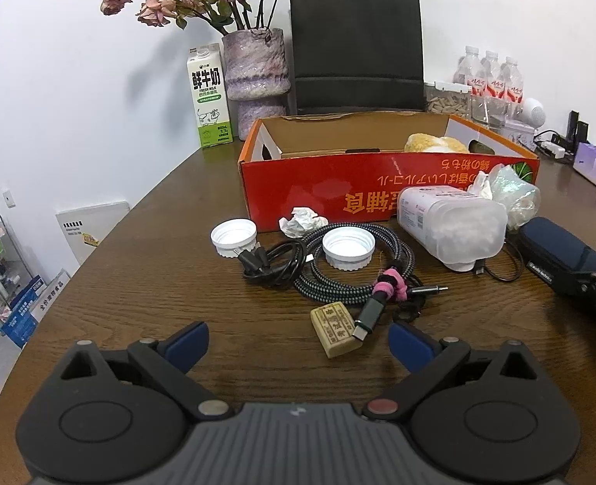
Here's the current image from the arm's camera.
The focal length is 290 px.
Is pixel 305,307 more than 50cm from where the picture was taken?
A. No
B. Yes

A

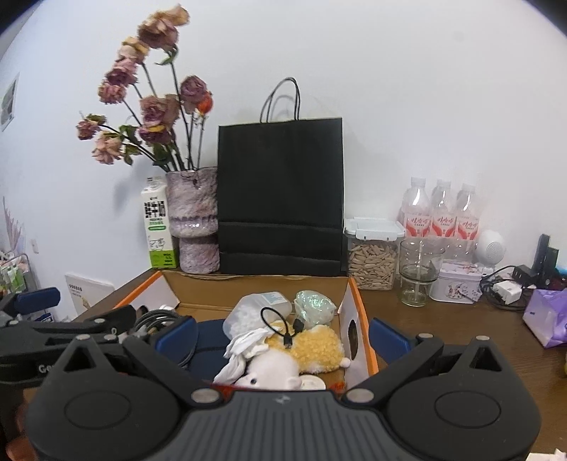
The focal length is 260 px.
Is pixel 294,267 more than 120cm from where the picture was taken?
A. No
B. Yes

A

